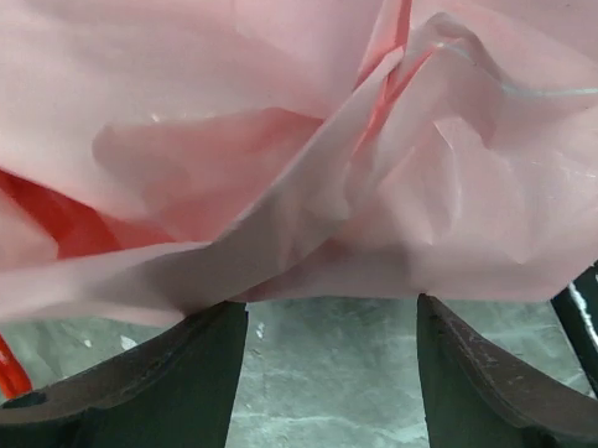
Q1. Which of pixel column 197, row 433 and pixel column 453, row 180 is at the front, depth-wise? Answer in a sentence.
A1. Of pixel column 197, row 433 and pixel column 453, row 180, the lower depth value goes to pixel column 197, row 433.

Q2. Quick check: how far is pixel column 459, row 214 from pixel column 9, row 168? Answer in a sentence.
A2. Pixel column 459, row 214 and pixel column 9, row 168 sit about 0.109m from each other.

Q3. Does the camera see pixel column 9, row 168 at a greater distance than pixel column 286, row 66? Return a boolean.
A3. false

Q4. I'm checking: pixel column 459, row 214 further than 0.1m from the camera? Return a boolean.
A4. true

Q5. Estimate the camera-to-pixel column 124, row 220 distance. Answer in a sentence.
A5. Pixel column 124, row 220 lies at roughly 0.128m from the camera.

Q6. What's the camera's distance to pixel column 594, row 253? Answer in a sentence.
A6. Pixel column 594, row 253 lies at roughly 0.145m from the camera.

